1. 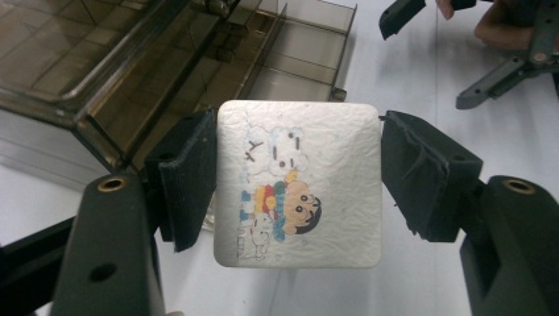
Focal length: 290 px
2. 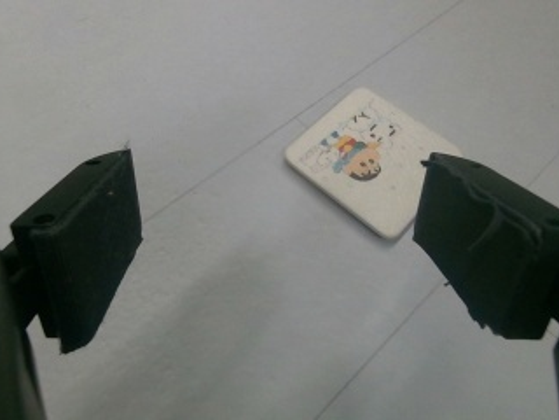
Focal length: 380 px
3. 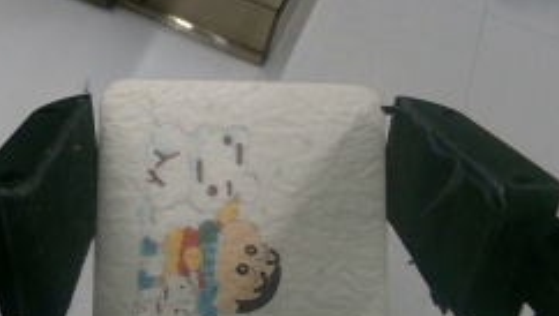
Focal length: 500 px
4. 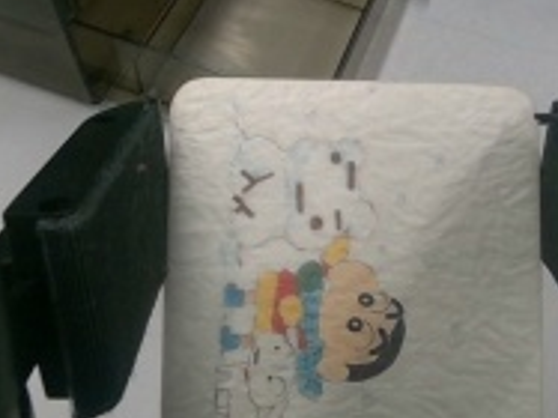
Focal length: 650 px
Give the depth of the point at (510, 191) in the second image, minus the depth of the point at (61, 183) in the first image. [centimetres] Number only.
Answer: -10.5
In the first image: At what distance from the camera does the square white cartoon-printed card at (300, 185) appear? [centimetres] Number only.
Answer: 8.8
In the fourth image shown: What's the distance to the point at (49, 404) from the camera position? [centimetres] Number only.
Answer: 18.1
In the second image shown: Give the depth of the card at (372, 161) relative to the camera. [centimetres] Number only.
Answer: 16.0
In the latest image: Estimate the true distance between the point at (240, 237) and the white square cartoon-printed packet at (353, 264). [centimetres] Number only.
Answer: 1.6
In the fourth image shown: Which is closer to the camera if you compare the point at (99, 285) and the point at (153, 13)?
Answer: point at (99, 285)
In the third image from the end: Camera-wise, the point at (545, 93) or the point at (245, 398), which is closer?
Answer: point at (245, 398)
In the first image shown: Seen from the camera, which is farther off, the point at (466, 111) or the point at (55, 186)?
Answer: point at (466, 111)
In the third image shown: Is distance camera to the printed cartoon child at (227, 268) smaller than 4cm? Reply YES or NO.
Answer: NO
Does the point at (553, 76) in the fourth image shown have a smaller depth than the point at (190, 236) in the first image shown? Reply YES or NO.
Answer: NO
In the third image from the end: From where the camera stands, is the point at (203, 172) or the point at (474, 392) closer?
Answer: point at (474, 392)
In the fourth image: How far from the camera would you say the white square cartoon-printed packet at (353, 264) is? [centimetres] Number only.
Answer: 8.8
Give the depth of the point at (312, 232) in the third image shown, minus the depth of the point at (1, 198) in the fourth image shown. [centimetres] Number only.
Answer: -12.4
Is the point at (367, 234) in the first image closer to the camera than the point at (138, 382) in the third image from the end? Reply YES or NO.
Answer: YES
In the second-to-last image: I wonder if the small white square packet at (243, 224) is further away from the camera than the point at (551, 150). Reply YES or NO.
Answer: NO
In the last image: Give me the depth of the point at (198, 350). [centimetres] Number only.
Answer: 8.8
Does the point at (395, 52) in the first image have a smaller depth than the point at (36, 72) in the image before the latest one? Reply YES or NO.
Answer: NO
